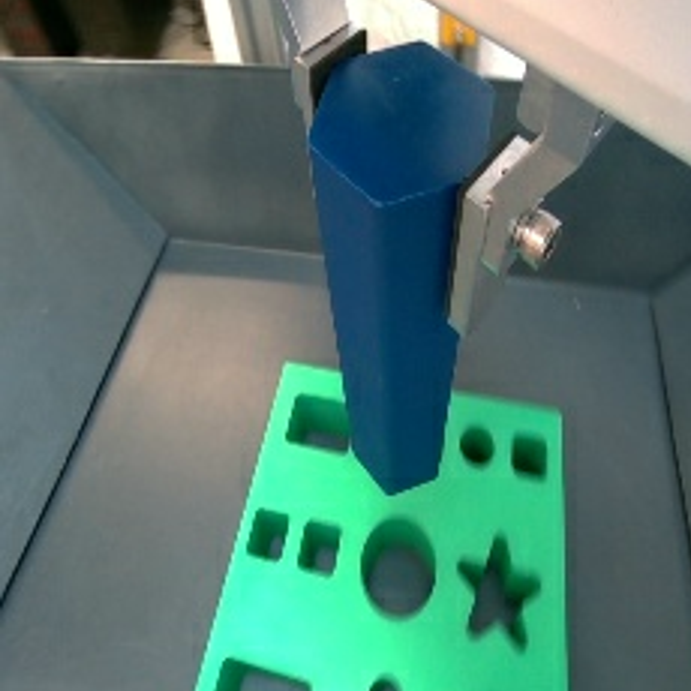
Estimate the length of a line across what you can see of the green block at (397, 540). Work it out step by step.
Physical size ≈ 23.2 cm
Endpoints: (238, 540), (563, 540)
Size in the image = 563 - 238 = 325 px
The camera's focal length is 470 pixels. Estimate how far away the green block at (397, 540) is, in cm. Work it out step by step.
Distance from the camera = focal length × physical size / size in the image = 470 × 23.2 / 325 = 33.6 cm
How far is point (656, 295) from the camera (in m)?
0.468
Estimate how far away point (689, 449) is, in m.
0.384
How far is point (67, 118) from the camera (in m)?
0.499
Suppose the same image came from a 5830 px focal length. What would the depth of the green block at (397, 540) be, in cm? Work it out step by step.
Distance from the camera = focal length × physical size / size in the image = 5830 × 23.2 / 325 = 416.2 cm
